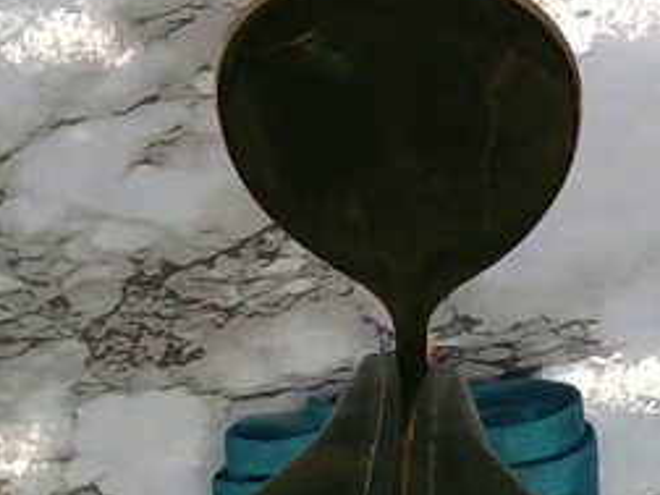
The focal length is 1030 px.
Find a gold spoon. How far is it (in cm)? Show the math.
Pixel: (396, 92)
Edges: (290, 235), (566, 45)
Apparent size = √((566 - 290)² + (235 - 45)²) = 335 px
Actual size ≈ 3.9 cm
Distance from the camera = focal length × actual size / apparent size = 1030 × 3.9 / 335 = 12.0 cm
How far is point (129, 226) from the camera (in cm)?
21.9
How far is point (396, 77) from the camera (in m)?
0.114
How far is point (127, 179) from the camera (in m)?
0.217
